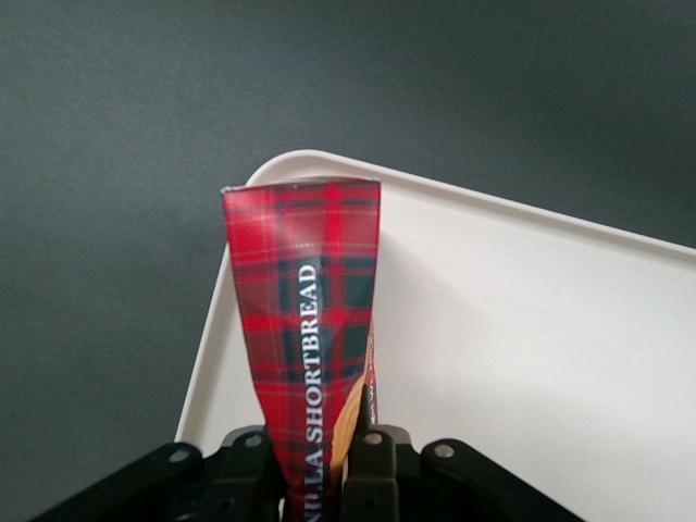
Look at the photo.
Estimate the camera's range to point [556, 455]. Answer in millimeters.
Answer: Approx. 212 millimeters
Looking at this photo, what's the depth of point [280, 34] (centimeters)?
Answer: Approx. 21.8 centimeters
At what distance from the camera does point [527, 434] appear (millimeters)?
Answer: Approx. 212 millimeters
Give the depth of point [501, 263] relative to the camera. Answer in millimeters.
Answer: Approx. 214 millimeters
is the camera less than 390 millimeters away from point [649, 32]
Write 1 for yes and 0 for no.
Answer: 1
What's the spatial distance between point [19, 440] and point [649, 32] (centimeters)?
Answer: Approx. 38.5 centimeters
